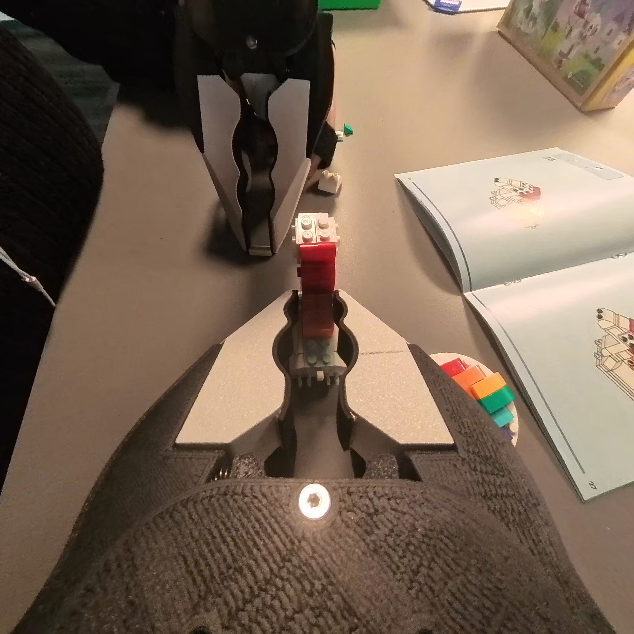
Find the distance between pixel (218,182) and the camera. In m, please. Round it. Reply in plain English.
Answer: Estimated at 0.17 m.
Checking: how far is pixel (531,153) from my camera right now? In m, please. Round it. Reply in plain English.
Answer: 0.25 m.
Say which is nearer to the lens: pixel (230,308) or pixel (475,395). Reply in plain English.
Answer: Pixel (475,395) is nearer the lens.
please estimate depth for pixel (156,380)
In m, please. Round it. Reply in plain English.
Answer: Close to 0.16 m.
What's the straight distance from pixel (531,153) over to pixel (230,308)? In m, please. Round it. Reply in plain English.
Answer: My estimate is 0.31 m.
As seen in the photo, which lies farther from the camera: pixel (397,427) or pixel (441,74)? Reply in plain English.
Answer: pixel (441,74)
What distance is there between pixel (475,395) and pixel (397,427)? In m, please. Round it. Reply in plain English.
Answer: Looks like 0.10 m.
